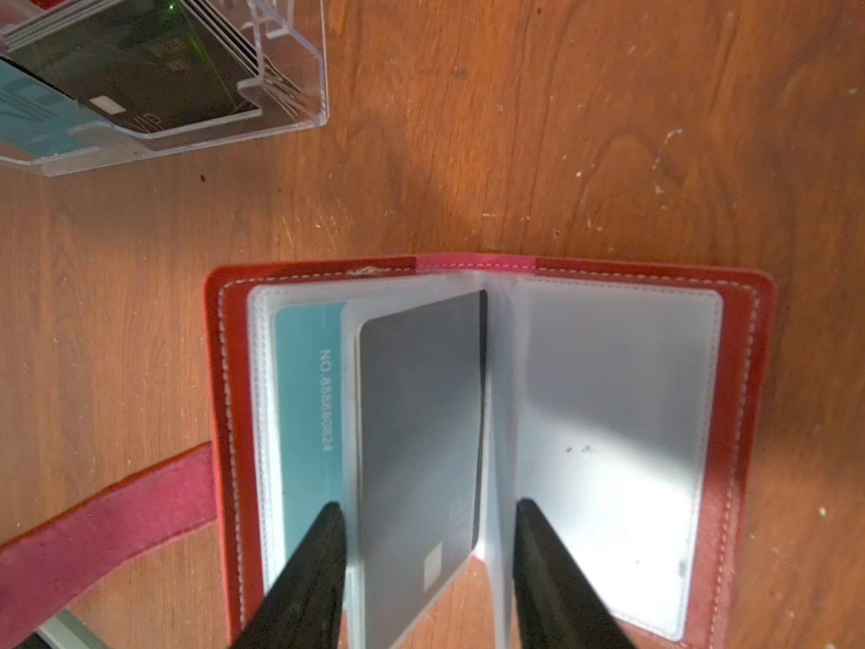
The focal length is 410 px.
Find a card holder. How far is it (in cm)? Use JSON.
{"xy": [621, 352], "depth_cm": 11.1}
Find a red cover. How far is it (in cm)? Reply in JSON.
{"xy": [746, 289], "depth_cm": 10.3}
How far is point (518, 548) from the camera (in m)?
0.09
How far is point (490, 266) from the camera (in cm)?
13.1
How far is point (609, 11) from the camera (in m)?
0.11
